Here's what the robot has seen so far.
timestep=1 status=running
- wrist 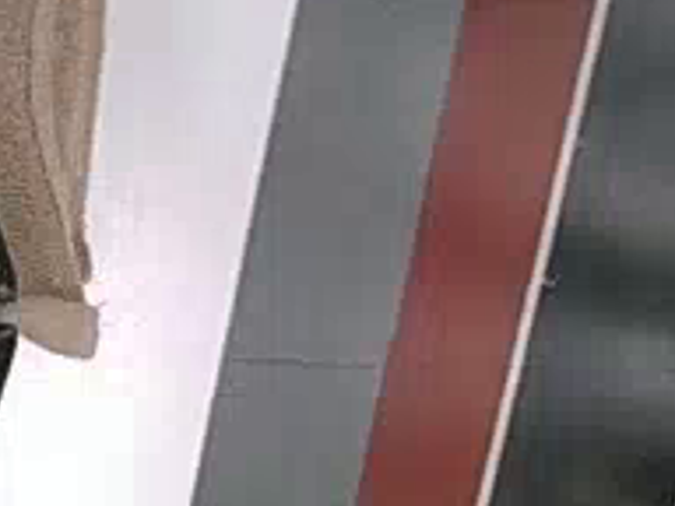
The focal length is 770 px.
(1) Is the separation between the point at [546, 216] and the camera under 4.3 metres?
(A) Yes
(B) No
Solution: A
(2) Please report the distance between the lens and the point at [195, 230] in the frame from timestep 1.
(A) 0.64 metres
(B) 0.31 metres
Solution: B
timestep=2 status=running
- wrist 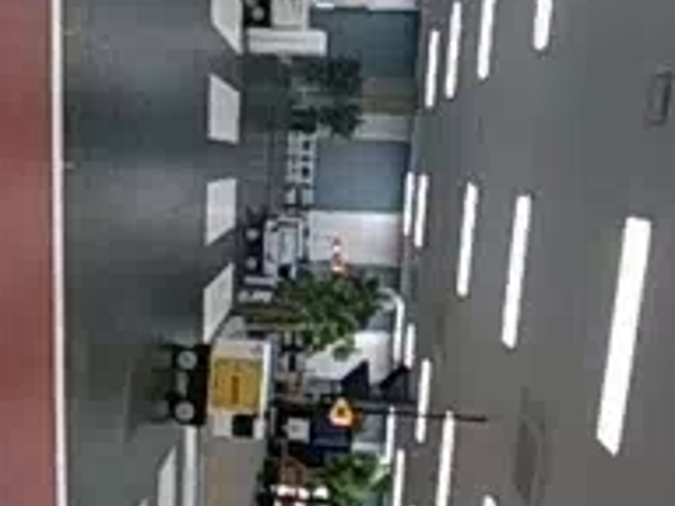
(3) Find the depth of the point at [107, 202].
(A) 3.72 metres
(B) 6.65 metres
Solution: A
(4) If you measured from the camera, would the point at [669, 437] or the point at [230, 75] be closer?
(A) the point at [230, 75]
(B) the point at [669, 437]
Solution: B
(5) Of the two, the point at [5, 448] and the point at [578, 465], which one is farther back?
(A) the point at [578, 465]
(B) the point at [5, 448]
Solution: A
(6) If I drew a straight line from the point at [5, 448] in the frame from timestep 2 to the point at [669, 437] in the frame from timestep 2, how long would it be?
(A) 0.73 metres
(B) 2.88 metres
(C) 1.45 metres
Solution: B
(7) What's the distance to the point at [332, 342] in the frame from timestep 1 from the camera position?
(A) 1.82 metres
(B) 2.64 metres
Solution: A
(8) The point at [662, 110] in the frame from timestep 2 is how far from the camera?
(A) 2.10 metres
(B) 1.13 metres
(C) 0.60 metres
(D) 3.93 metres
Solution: D
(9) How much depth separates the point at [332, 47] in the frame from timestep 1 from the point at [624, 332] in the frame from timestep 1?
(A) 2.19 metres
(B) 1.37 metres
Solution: A
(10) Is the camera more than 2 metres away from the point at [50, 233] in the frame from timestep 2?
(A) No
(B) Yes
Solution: B
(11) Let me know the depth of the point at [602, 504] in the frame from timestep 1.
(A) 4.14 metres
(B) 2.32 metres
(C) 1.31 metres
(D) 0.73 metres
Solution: A
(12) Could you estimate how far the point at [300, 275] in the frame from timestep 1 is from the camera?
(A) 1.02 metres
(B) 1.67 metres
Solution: B
